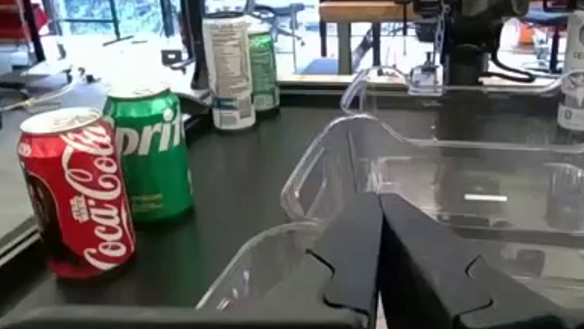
Which way is the green can @ (149, 151) from the gripper, left or right? Tell me briefly.

Easy: left.

Lateral shift needed to align the end effector with the red can @ (76, 188)? A rough figure will do. Tell me briefly.

8 in left.

Along the gripper's forward direction, how far do the fingertips have left to the red can @ (76, 188)? A rough figure will do. Tell me briefly.

Around 9 in to go.

